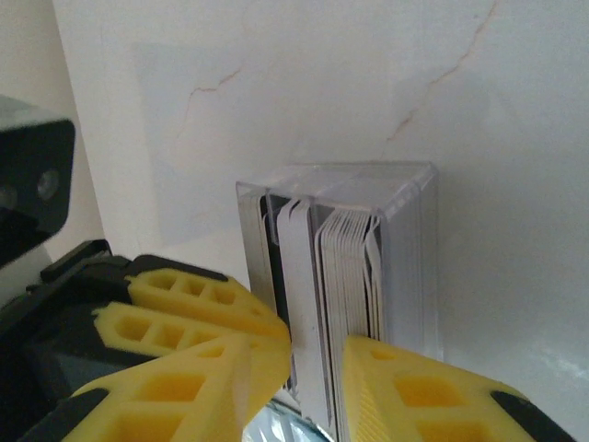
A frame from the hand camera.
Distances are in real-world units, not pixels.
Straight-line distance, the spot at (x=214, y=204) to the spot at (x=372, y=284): 21.8 cm.
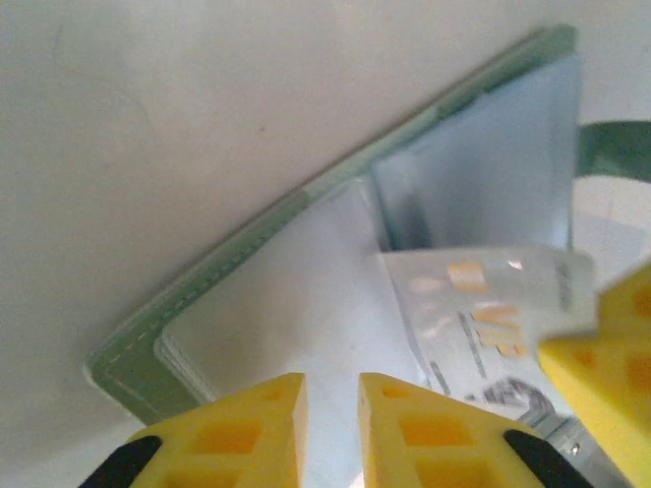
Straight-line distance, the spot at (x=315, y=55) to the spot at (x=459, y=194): 6.1 cm.
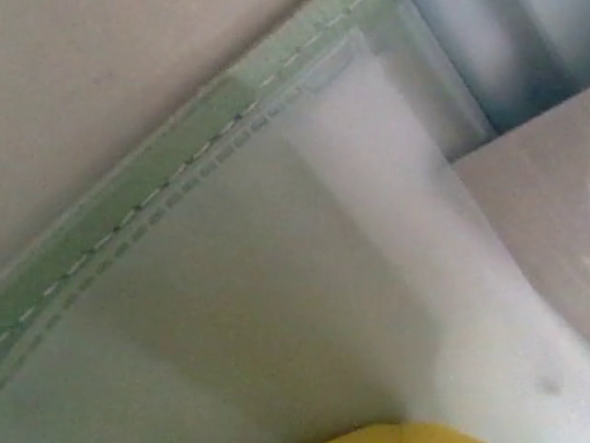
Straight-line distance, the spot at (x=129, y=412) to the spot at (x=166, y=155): 2.9 cm.
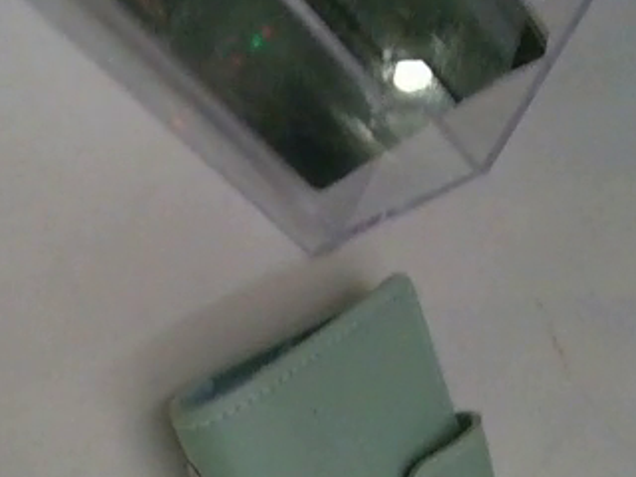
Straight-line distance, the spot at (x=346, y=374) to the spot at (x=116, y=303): 5.4 cm.
